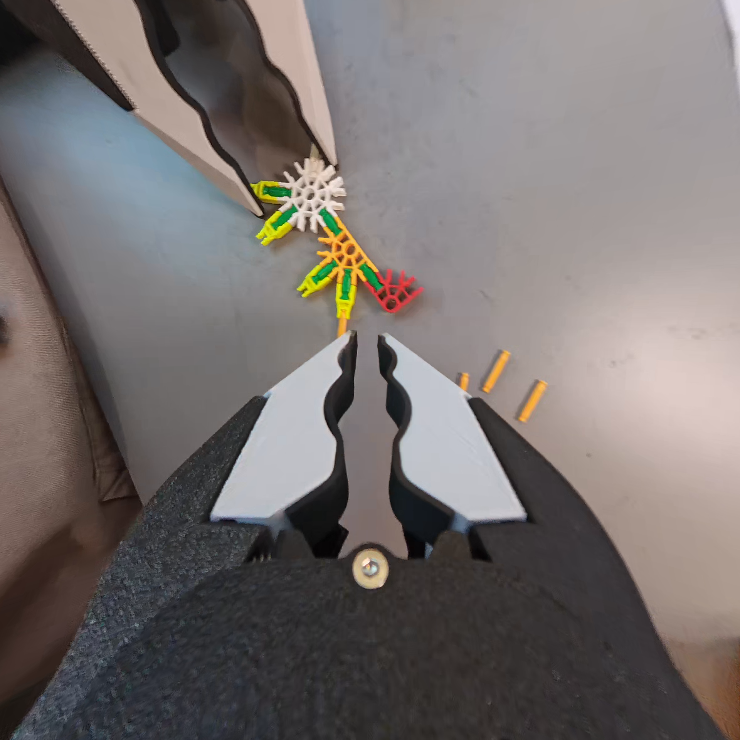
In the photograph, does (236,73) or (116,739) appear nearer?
(116,739)

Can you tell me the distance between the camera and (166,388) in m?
0.203

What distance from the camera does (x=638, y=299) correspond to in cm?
16.6

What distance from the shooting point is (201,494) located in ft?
0.222

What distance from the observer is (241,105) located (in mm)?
177

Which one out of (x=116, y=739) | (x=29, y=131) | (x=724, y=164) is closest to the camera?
(x=116, y=739)

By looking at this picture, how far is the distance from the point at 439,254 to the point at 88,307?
22.6 centimetres

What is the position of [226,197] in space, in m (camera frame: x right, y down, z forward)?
(-0.086, -0.102, 0.185)

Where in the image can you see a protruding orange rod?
(341, 326)

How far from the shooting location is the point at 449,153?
0.168 m

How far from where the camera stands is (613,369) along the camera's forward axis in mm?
171

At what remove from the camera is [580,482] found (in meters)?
0.180

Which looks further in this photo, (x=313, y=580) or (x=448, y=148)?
(x=448, y=148)

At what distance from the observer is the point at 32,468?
6.80 inches

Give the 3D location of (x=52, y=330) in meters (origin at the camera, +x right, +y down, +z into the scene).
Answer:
(-0.190, -0.023, 0.186)

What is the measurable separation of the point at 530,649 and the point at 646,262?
196mm

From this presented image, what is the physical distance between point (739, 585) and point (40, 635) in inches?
16.29

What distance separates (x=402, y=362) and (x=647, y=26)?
0.208 meters
